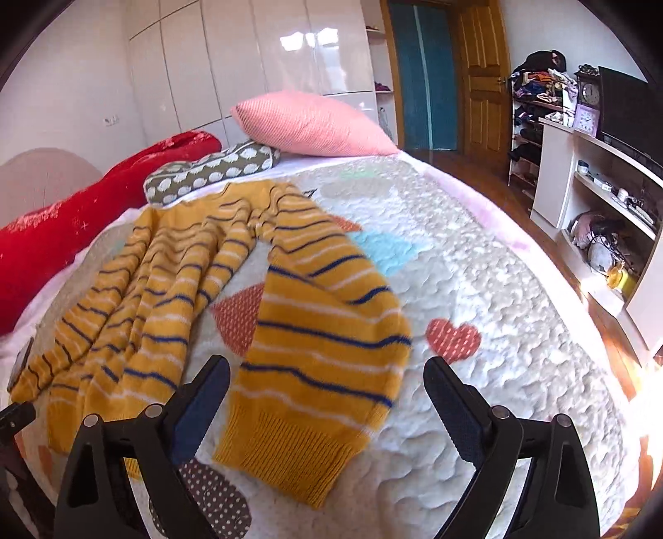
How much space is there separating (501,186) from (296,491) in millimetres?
2314

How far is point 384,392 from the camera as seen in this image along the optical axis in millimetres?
141

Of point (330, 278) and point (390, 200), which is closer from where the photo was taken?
point (330, 278)

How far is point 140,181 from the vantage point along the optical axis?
2.186 ft

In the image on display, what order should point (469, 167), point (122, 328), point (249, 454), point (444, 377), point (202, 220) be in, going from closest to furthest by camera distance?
1. point (444, 377)
2. point (249, 454)
3. point (122, 328)
4. point (202, 220)
5. point (469, 167)

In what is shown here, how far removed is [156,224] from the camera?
41.7 centimetres

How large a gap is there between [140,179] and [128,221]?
0.852 feet

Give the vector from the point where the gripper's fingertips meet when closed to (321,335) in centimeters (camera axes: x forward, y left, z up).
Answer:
(5.3, 0.5, 0.1)

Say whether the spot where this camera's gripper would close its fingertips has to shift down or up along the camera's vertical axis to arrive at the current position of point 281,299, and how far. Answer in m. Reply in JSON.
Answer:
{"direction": "up", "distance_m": 0.027}

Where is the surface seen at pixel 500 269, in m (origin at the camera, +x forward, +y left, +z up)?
(0.211, -0.173, 0.016)

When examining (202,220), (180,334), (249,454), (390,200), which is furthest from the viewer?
(202,220)

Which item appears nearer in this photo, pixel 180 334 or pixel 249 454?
pixel 249 454

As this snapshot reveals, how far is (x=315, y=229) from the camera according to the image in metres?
0.28

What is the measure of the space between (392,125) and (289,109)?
2297 mm

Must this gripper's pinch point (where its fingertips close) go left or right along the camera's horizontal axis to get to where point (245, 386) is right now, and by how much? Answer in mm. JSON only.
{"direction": "left", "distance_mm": 57}

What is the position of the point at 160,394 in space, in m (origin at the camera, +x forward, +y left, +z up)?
(0.137, 0.115, -0.075)

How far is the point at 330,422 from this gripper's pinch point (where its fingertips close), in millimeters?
44

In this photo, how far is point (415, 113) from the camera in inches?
90.46

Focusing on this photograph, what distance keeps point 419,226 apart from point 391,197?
9.2cm

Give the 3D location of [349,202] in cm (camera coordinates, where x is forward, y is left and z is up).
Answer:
(35.4, -3.2, 12.0)

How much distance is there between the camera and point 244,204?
362mm

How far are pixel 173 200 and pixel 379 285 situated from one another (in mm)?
668

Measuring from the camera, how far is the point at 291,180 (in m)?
0.50

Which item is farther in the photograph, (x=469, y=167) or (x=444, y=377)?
(x=469, y=167)

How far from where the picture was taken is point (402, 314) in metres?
0.18

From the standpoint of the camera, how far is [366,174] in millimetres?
457

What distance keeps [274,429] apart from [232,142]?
2.30 metres
